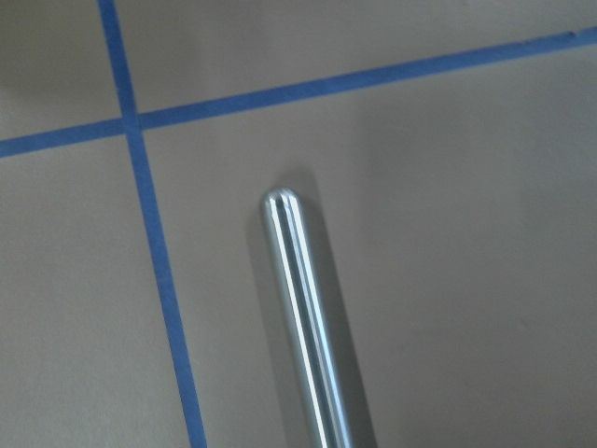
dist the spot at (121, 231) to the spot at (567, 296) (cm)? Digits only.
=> 26.8
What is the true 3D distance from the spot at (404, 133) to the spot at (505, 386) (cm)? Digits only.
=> 16.3
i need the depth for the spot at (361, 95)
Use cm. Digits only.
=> 25.5
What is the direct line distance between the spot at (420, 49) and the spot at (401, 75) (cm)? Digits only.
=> 1.8
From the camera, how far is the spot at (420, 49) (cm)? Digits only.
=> 25.4
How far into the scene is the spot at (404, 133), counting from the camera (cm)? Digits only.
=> 25.5
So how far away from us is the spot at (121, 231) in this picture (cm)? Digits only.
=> 25.8
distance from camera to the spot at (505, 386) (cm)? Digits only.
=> 25.9
